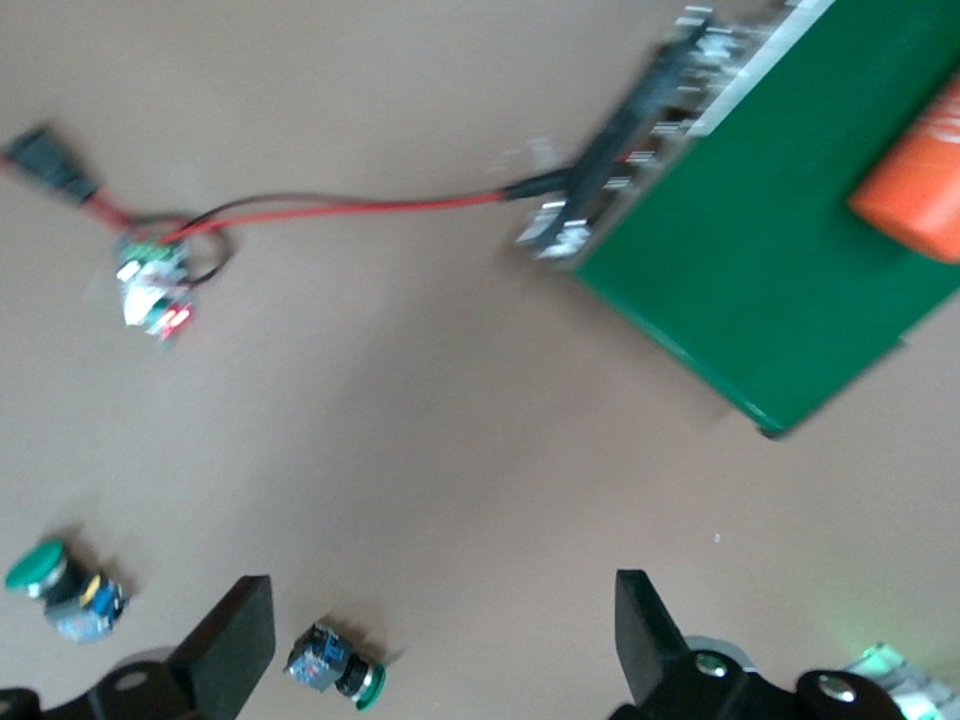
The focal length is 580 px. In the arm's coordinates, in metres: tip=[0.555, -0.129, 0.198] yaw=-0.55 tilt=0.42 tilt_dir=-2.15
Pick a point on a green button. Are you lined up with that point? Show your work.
Green button: pixel (38, 563)
Going straight down, the gripper lands at: (469, 301)
Offset right in the image ≈ -0.318 m
Offset up in the image ≈ -0.187 m
Image right, in the arm's axes = (cos(yaw), sin(yaw)) = (cos(-0.55), sin(-0.55)) = (0.853, -0.523)
Image up, in the arm's axes = (-sin(yaw), cos(yaw)) = (0.523, 0.853)
Move = offset right * image right + offset up * image up = -0.318 * (0.853, -0.523) + (-0.187) * (0.523, 0.853) = (-0.369, 0.007) m
Target = tip + move = (0.555, -0.129) + (-0.369, 0.007) = (0.186, -0.122) m
Length of the move = sqrt((-0.369)^2 + 0.007^2) = 0.369 m
Lined up (within 0.02 m)? 0.369 >= 0.02, so no
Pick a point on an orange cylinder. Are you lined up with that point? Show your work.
Orange cylinder: pixel (908, 198)
Going straight down, the gripper lands at: (469, 301)
Offset right in the image ≈ 0.181 m
Offset up in the image ≈ 0.077 m
Image right, in the arm's axes = (cos(yaw), sin(yaw)) = (cos(-0.55), sin(-0.55)) = (0.853, -0.523)
Image up, in the arm's axes = (-sin(yaw), cos(yaw)) = (0.523, 0.853)
Move = offset right * image right + offset up * image up = 0.181 * (0.853, -0.523) + 0.077 * (0.523, 0.853) = (0.195, -0.029) m
Target = tip + move = (0.555, -0.129) + (0.195, -0.029) = (0.750, -0.158) m
Length of the move = sqrt(0.195^2 + (-0.029)^2) = 0.197 m
Lined up (within 0.02 m)? 0.197 >= 0.02, so no
